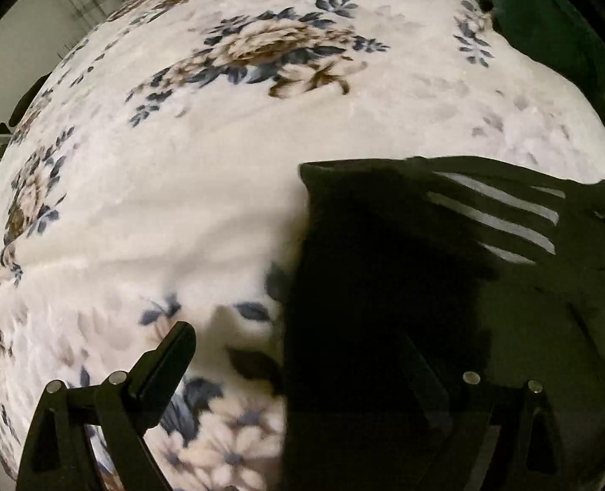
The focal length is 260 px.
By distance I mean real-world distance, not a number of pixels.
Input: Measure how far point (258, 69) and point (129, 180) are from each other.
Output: 14.0 cm
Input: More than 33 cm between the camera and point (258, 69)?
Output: no
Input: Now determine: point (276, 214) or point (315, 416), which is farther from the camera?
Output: point (276, 214)
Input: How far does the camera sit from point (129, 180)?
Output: 16.4 cm
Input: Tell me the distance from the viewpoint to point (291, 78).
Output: 17.5 cm
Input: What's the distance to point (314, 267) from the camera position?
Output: 13.8 cm
